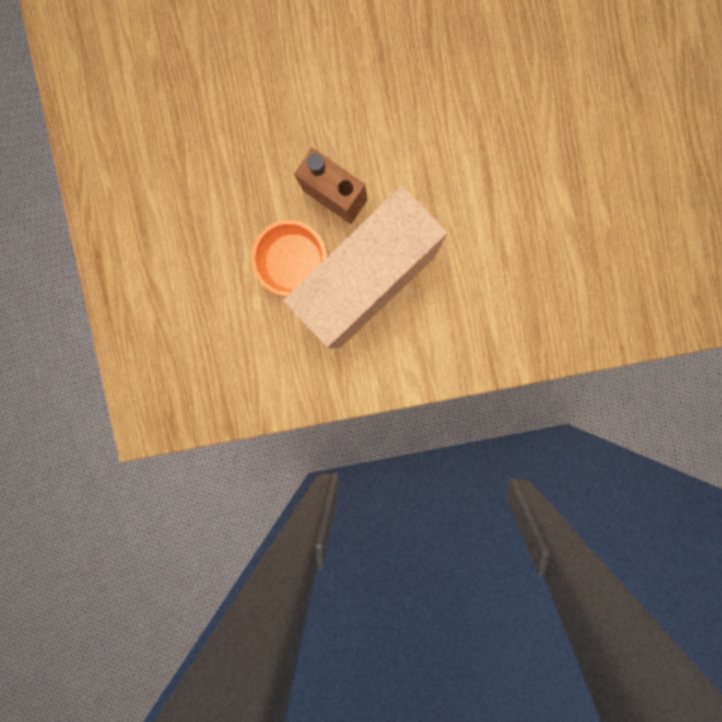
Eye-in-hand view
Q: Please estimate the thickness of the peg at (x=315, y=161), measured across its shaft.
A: 1.8 cm
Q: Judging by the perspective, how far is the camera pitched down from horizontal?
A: 85 deg
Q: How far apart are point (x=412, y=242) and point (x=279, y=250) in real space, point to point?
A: 18.7 cm
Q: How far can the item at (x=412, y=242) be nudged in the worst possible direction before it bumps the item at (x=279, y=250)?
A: 0.8 cm
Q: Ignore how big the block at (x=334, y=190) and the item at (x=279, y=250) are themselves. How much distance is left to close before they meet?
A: 3.5 cm
